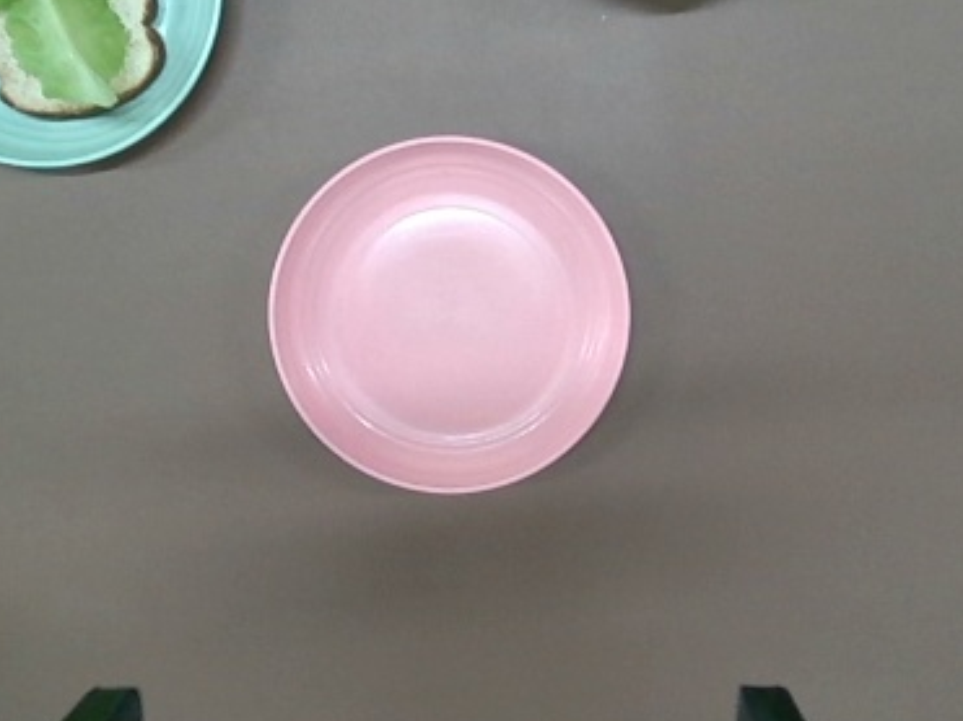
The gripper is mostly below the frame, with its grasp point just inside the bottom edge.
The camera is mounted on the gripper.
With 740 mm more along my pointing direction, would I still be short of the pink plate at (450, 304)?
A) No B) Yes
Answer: A)
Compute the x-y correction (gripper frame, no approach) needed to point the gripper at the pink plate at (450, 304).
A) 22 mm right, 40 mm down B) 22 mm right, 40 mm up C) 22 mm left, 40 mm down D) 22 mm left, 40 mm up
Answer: D)
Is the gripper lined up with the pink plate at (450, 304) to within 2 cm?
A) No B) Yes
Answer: A)
